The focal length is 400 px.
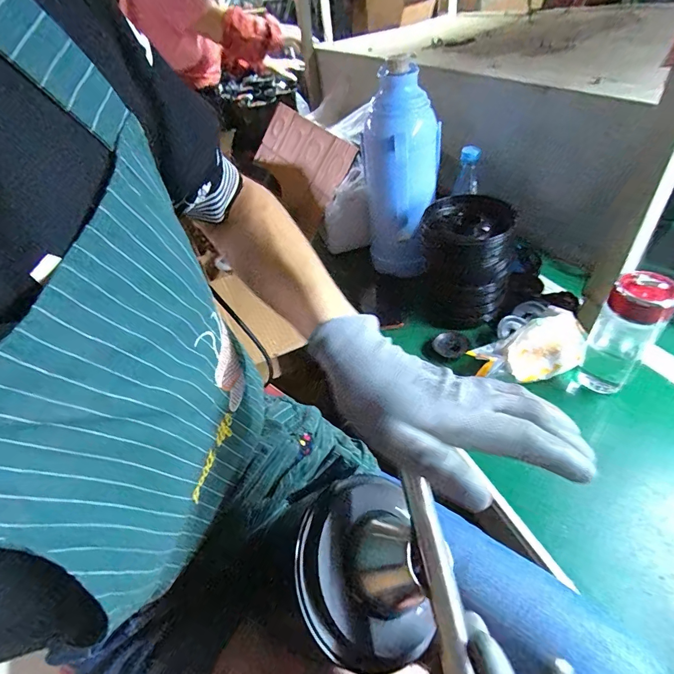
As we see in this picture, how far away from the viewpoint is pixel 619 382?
1.883ft

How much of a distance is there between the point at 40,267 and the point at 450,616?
283 millimetres

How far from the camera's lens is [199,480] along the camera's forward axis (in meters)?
0.294

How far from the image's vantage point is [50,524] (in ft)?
0.600

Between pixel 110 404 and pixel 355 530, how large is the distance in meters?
0.195

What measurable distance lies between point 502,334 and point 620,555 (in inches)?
12.89

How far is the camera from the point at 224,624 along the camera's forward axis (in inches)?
13.93

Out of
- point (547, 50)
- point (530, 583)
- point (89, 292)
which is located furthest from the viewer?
point (547, 50)

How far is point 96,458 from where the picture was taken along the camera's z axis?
205mm

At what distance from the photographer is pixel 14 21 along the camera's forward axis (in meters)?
0.167

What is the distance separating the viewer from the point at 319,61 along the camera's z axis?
4.182 feet

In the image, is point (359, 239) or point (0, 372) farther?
point (359, 239)

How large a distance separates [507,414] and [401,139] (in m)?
0.525

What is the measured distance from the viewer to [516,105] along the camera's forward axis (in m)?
0.701

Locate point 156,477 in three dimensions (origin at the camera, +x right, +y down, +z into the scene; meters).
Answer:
(-0.112, 0.087, 0.246)

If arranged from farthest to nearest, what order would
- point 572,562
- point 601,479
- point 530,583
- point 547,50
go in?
point 547,50 → point 601,479 → point 572,562 → point 530,583

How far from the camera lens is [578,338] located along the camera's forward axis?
2.048 feet

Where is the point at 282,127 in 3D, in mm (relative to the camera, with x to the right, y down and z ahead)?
(-138, -529, 1005)

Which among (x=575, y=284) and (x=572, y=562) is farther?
(x=575, y=284)

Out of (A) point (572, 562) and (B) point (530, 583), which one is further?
(A) point (572, 562)

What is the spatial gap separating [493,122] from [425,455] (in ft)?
2.518

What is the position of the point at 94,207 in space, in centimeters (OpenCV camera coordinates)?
(-11.4, -6.1, 18.8)

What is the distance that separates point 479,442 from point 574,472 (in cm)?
6.0
